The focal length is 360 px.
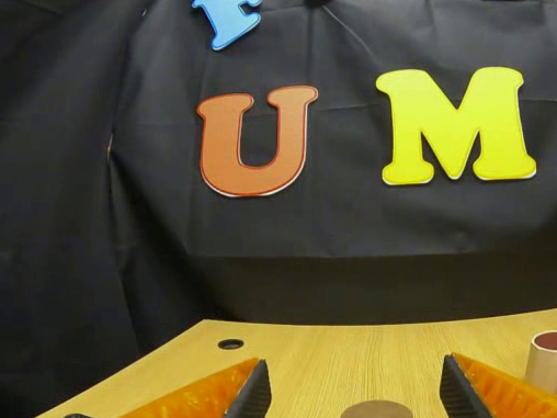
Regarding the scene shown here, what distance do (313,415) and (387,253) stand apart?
39.9 centimetres

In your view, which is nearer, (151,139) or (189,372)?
(189,372)

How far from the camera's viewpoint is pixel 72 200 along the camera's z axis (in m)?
0.70

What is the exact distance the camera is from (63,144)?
2.243 feet

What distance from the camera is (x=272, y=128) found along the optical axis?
0.75 meters

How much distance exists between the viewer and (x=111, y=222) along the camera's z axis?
2.570 feet

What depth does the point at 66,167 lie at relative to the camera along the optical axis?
2.265ft

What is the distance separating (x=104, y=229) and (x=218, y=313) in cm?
34.9

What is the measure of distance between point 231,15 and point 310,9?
0.21 metres

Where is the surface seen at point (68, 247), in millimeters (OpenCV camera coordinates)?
(-475, 87, 677)

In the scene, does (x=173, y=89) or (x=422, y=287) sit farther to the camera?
(x=173, y=89)

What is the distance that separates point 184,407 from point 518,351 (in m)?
0.57

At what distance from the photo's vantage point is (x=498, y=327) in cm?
55.2

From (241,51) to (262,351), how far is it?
2.509 feet

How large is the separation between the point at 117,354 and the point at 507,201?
96.2 cm

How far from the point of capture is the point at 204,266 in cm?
75.9

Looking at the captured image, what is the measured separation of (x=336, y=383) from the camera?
44.5cm

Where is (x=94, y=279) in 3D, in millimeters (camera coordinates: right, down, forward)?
(-434, 172, 720)

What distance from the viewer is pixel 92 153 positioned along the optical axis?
0.75 m

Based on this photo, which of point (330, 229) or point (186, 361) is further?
point (330, 229)

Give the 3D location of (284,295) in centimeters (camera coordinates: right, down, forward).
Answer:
(0.8, 20.8, 72.8)
